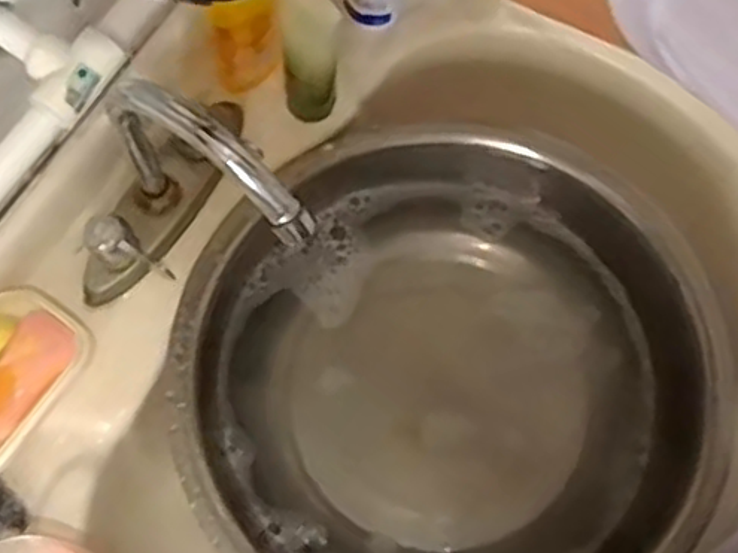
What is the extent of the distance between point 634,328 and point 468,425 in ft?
0.477

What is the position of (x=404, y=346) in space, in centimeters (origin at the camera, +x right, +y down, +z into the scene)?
(2.8, 5.6, 70.0)

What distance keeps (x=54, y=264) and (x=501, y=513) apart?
15.07 inches

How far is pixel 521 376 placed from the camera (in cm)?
69.1

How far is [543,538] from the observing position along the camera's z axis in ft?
2.137

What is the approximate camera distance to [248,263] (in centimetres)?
69.3

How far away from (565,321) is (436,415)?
0.123 metres

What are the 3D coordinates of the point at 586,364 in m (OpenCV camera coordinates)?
(0.164, 0.067, 0.681)

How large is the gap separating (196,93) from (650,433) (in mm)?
422

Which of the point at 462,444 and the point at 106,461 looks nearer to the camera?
the point at 106,461

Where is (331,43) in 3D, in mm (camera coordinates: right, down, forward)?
(-25, -150, 577)

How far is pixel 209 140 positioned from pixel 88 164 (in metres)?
0.219

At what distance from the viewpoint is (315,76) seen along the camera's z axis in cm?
61.9

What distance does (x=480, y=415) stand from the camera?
69.1 cm

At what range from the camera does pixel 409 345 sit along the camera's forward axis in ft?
2.296

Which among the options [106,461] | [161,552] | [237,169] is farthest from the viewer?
[161,552]

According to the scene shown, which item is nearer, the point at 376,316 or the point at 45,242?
the point at 45,242

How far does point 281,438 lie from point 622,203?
1.016ft

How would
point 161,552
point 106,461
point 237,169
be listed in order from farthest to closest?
point 161,552 > point 106,461 > point 237,169

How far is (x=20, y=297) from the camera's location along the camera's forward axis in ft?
1.987

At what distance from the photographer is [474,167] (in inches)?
28.87

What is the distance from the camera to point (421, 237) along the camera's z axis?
2.354 ft
